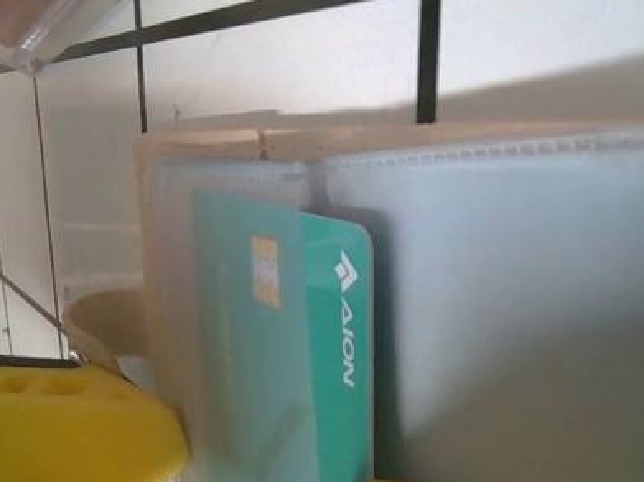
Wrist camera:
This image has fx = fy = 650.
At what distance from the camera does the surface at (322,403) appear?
3.7 in or so.
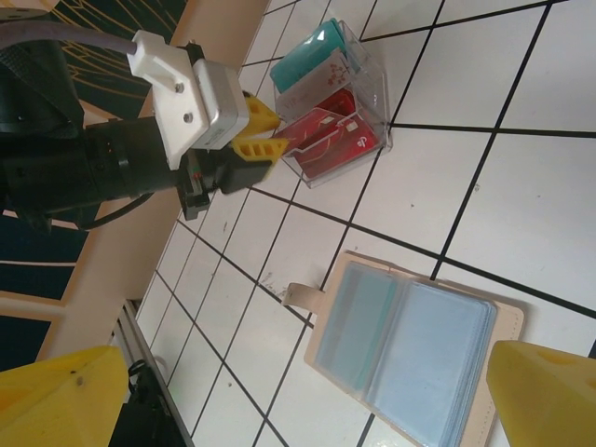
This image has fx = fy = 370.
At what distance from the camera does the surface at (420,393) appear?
9.3 in or so.
